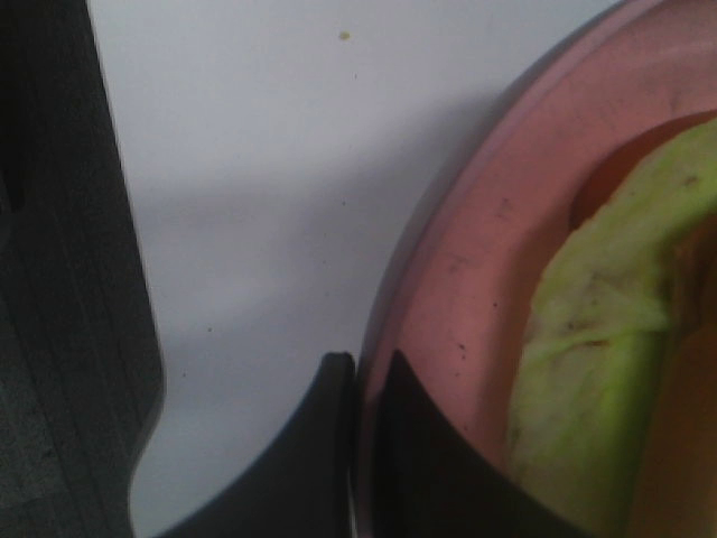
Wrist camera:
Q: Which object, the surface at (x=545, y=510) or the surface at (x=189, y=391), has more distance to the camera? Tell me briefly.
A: the surface at (x=189, y=391)
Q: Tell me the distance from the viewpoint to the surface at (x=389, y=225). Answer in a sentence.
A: It's about 25.1 centimeters away.
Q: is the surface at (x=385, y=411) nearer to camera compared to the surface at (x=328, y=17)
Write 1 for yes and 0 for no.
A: 1
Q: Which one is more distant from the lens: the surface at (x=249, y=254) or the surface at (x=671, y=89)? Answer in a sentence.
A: That's the surface at (x=249, y=254).
